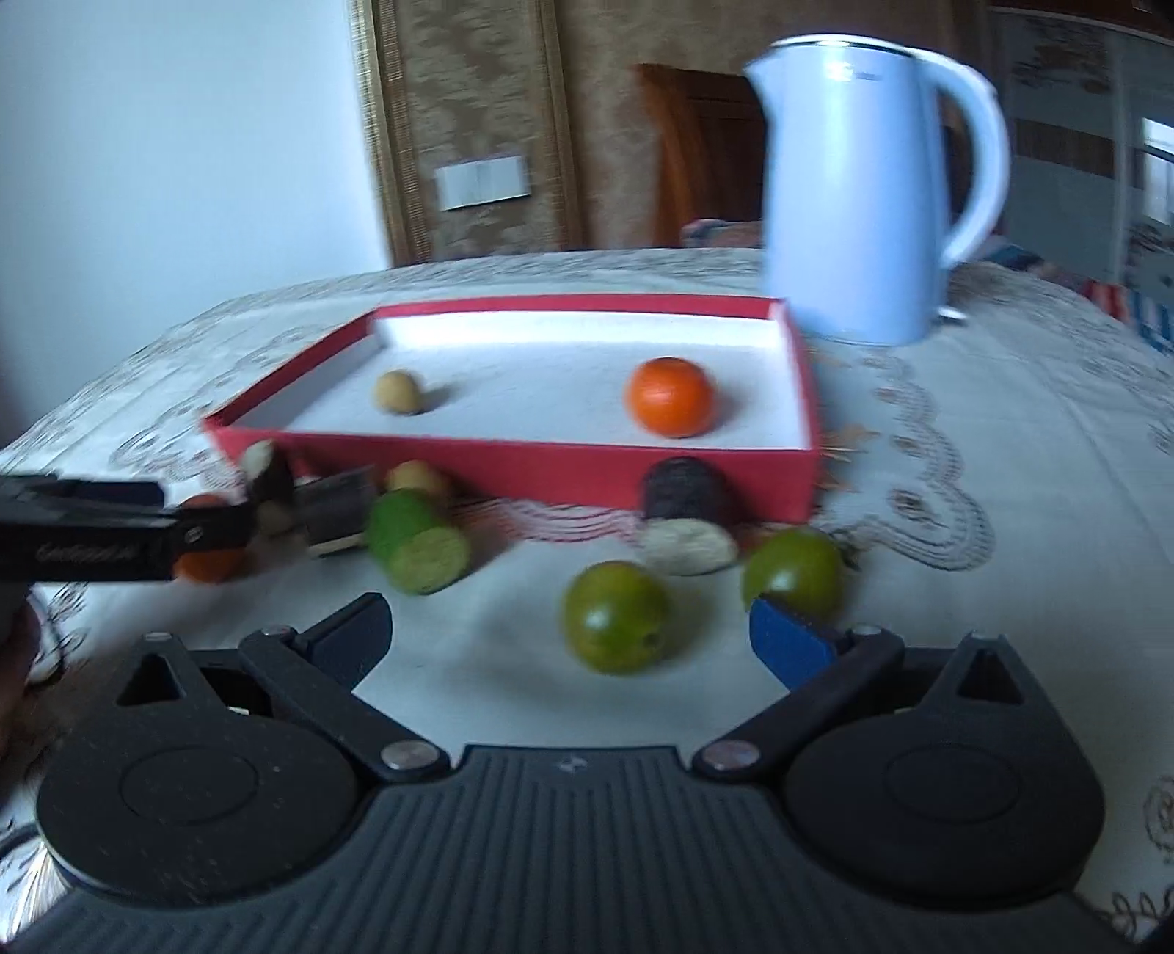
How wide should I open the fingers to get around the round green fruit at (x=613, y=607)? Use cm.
2.9 centimetres
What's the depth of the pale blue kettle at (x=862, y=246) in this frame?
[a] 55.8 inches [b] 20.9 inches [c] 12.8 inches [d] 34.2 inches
c
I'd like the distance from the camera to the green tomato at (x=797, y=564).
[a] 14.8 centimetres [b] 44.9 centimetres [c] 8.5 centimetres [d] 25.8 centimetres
a
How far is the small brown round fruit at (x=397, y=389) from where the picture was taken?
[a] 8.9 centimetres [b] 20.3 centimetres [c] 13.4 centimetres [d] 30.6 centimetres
d
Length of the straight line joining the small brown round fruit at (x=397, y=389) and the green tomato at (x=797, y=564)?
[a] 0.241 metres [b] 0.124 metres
a
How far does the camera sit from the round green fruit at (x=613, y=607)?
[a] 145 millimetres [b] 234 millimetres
a
